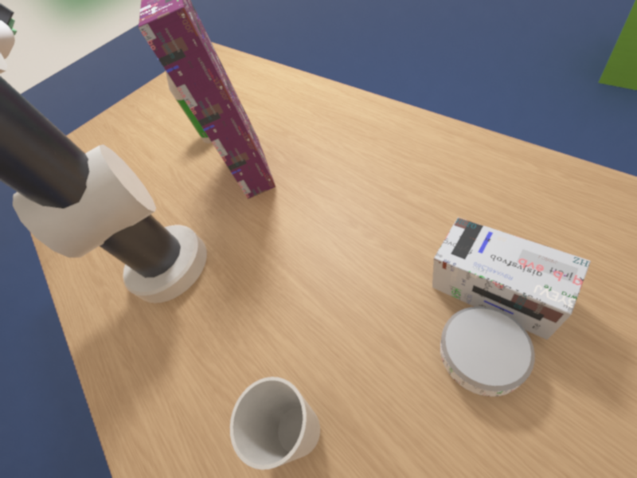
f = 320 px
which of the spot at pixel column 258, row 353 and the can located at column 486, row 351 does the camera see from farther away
The spot at pixel column 258, row 353.
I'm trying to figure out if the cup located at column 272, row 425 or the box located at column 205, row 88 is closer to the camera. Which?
The cup.
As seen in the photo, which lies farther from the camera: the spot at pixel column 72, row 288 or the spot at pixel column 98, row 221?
The spot at pixel column 72, row 288.
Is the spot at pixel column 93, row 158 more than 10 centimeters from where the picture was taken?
Yes.
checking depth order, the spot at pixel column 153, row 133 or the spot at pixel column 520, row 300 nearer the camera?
The spot at pixel column 520, row 300.
